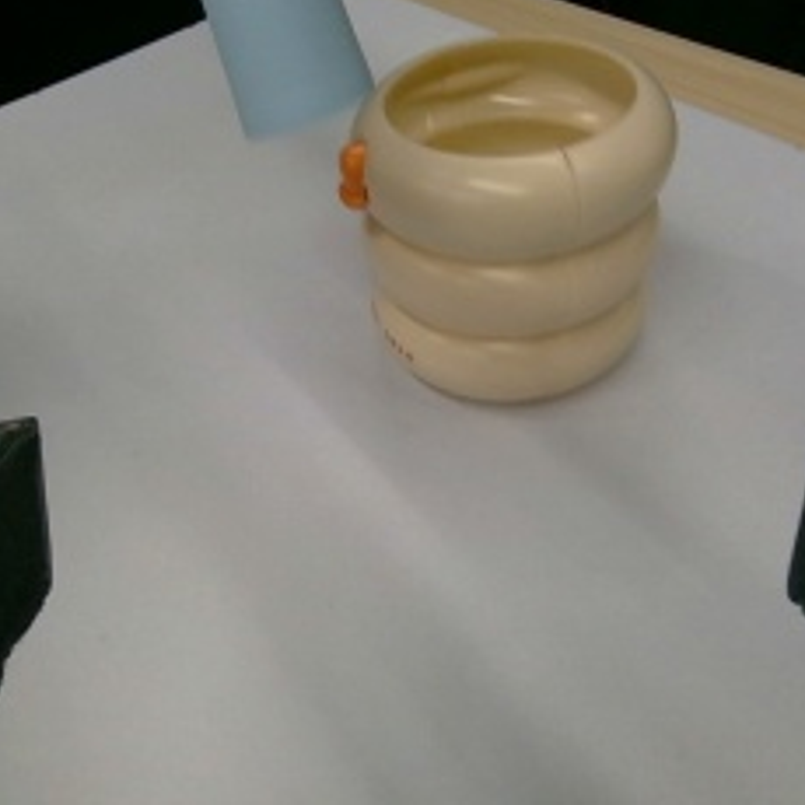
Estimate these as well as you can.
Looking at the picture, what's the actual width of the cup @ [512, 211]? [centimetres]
About 10.1 centimetres
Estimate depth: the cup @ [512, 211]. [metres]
About 0.215 metres
